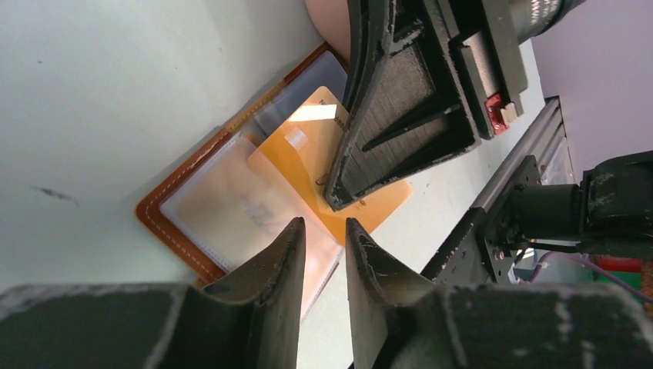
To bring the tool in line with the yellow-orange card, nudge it left.
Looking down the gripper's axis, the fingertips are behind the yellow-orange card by 4.4 centimeters.
